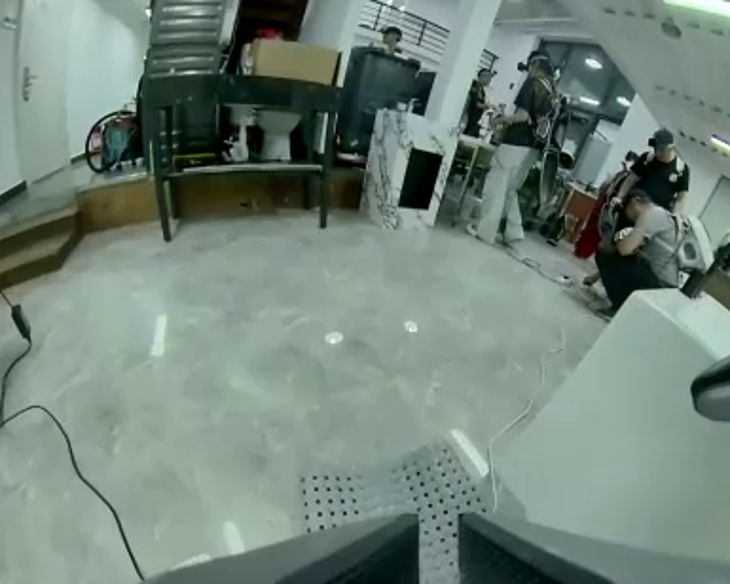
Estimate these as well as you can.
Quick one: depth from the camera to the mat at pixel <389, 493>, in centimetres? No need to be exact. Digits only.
53

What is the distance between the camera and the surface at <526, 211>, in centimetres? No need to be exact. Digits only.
329

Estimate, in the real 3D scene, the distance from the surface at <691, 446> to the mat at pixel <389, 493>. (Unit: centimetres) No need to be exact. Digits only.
59

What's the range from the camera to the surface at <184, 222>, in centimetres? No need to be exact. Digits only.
186

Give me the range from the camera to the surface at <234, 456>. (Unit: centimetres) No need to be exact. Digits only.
59

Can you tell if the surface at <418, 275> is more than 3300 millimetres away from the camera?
no

